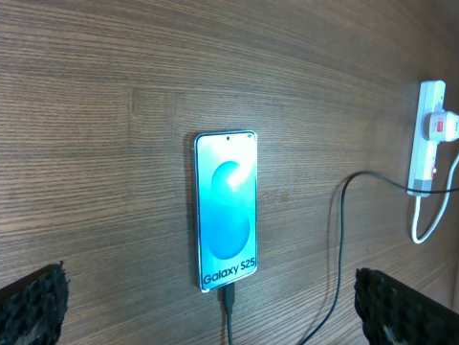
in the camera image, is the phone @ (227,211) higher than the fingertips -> Yes
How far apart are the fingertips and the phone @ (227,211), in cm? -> About 19.2 cm
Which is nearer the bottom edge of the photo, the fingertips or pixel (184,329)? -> Pixel (184,329)
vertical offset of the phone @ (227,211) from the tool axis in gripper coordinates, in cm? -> Down: 8.6 cm
